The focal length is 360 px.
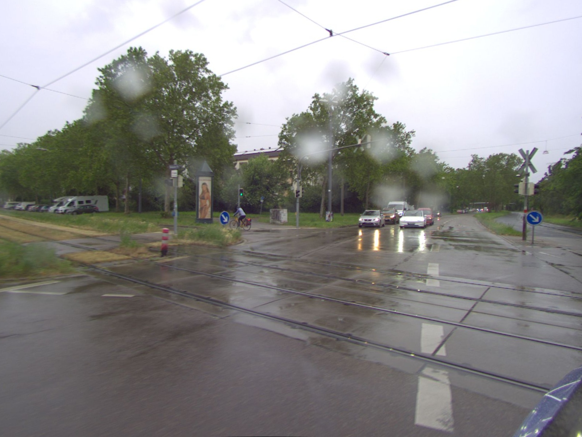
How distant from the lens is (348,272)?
8.38 metres

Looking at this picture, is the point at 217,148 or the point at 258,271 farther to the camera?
the point at 217,148

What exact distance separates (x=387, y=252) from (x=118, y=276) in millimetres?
7918

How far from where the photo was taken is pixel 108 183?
65356 mm

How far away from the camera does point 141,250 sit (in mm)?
10848

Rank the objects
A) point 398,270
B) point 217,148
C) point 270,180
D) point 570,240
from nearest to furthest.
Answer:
point 398,270 < point 570,240 < point 217,148 < point 270,180

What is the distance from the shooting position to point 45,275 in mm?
7057

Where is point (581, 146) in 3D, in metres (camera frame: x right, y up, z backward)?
(31.65, 7.58, -41.63)

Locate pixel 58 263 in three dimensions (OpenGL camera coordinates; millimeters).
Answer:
(-5289, -995, -7881)

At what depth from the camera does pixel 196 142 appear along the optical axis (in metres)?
38.1

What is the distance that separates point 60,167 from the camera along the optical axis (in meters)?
54.3

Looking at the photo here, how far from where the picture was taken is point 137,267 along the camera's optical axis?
8.28 metres

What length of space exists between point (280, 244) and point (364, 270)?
507 cm

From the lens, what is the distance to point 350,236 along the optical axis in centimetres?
1825

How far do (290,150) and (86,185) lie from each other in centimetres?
3420

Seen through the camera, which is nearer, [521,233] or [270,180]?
[521,233]

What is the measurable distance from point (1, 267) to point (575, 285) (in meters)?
11.4

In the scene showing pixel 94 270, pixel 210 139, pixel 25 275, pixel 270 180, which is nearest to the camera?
pixel 25 275

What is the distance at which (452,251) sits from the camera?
1230 cm

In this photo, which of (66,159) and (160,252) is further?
(66,159)

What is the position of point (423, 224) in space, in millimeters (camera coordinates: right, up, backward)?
(10122, -410, -28535)

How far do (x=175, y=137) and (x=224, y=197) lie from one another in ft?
78.9

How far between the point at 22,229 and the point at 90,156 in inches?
1053
